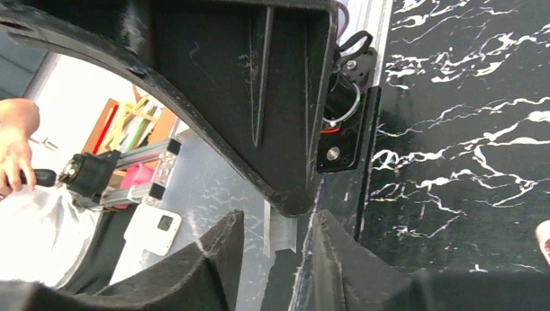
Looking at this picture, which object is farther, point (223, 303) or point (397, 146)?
point (397, 146)

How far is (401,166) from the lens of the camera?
445mm

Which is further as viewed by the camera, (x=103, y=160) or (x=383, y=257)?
(x=103, y=160)

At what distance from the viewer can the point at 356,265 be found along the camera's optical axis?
0.087m

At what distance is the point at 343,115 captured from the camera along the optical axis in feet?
1.742

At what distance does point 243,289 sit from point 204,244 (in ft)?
1.488

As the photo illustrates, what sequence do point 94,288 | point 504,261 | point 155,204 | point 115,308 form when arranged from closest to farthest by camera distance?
point 115,308, point 504,261, point 155,204, point 94,288

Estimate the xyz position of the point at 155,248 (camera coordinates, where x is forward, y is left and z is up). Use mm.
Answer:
(734, 223, -174)

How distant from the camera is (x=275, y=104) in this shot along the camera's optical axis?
13.9 cm

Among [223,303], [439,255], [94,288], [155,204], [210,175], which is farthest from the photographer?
[94,288]

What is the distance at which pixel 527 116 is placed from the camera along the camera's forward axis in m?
0.369

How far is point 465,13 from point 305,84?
1.447ft

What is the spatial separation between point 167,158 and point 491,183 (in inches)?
26.85

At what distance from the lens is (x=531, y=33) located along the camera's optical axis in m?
0.407

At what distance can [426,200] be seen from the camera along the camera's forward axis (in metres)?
0.404

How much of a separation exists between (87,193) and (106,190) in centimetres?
4.6

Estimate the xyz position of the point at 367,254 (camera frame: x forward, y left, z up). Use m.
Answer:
(0.093, -0.023, -0.024)

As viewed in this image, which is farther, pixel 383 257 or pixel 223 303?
pixel 383 257

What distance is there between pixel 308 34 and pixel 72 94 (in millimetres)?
2362

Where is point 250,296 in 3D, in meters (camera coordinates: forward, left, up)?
(0.517, 0.032, -0.189)

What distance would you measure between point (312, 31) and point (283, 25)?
0.034ft

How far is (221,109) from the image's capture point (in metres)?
0.131

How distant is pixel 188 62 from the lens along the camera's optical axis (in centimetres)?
12.5
